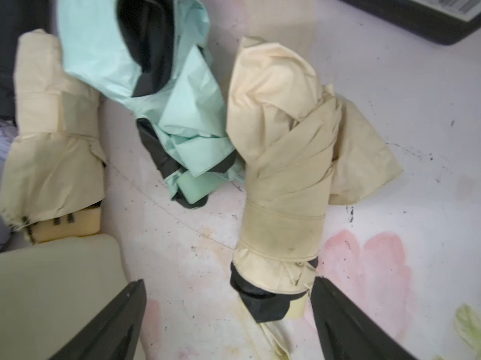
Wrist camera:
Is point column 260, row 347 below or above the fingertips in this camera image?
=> Below.
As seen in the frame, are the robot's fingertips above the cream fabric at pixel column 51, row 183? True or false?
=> False.
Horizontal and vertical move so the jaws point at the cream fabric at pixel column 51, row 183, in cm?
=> left 14.1 and up 0.9
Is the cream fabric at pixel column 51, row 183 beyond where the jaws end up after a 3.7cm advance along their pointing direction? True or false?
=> True.
